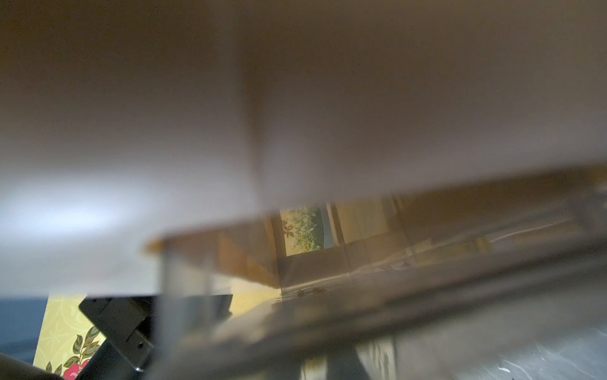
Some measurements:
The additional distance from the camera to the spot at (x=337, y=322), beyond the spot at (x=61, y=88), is 4.5 inches.
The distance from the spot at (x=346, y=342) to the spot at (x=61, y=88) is 7.5 inches.
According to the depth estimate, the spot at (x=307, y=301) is 5.4 inches from the camera.
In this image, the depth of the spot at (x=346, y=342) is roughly 6.4 inches.
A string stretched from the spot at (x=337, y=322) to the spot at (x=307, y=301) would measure 1.1 inches.
